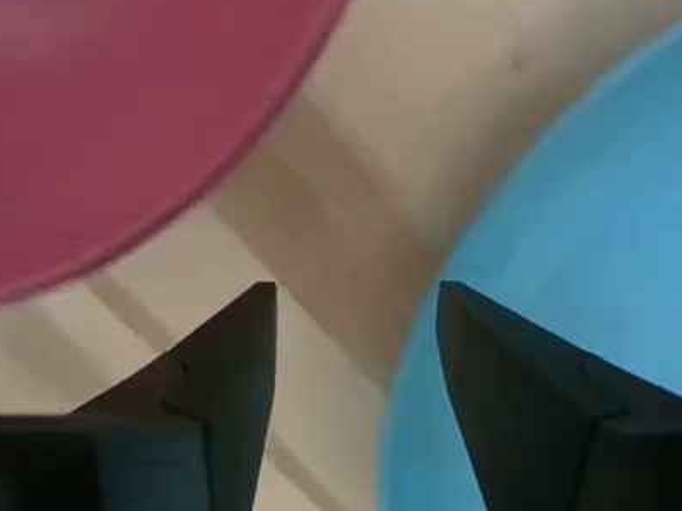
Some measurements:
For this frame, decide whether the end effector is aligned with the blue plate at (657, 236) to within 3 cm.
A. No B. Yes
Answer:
A. No
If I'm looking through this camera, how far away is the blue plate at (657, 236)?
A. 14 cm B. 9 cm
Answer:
A. 14 cm
